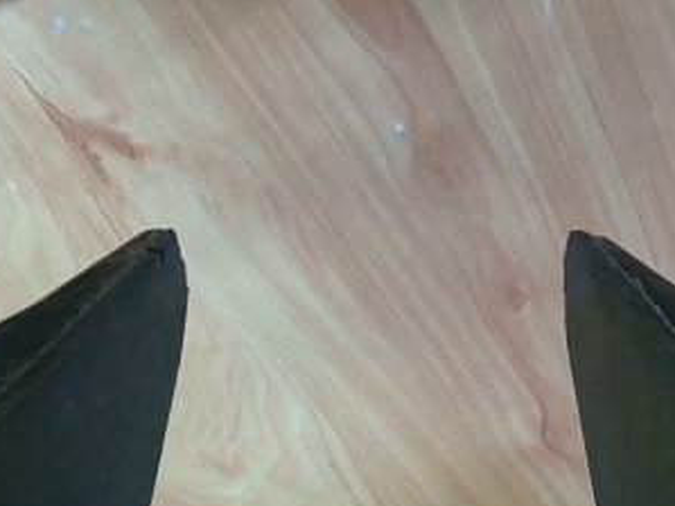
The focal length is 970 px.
[INFO] camera-to-surface at column 25, row 46 distance: 182 mm
[INFO] extra depth of the surface at column 14, row 98 over the surface at column 147, row 242: 52 mm
[INFO] range to the surface at column 62, row 114: 193 mm
[INFO] shallower of the surface at column 195, row 39 and the surface at column 188, row 457: the surface at column 195, row 39
[INFO] distance from camera to the surface at column 599, row 136: 218 mm
[INFO] Distance (the surface at column 599, row 136, the surface at column 62, row 114): 117 mm
[INFO] true distance the surface at column 188, row 457 to the surface at column 195, row 39: 124 mm
